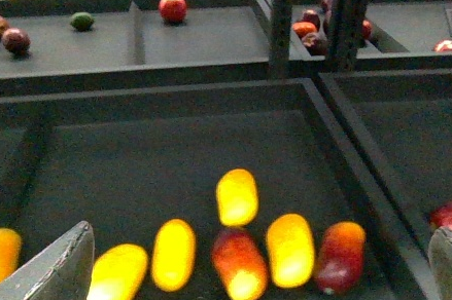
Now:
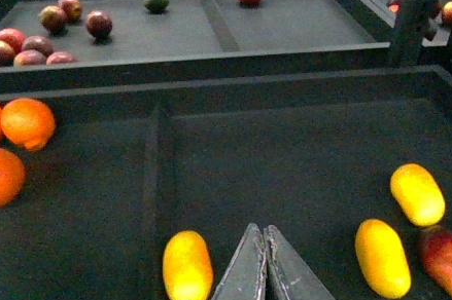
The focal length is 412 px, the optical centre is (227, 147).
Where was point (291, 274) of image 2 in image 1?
on the gripper
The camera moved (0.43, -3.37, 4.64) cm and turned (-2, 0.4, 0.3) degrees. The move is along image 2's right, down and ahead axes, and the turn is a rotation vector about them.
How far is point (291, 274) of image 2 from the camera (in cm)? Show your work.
Same point in image 1: it moves with the camera, so can't triangulate
Depth ~ 8.0 cm
